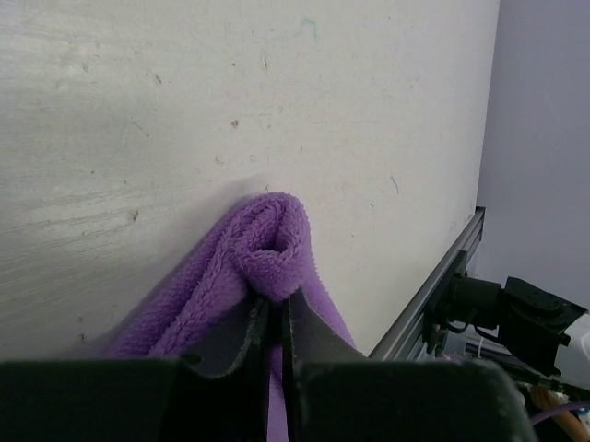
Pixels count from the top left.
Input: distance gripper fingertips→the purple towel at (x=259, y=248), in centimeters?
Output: Something like 3.1 cm.
